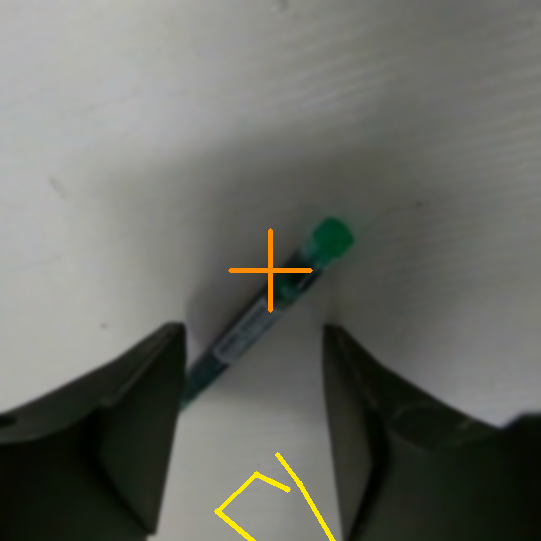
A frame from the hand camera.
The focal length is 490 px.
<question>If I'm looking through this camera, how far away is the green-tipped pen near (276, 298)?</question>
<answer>136 mm</answer>
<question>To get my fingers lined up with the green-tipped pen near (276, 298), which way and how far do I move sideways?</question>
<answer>right: 7 mm</answer>
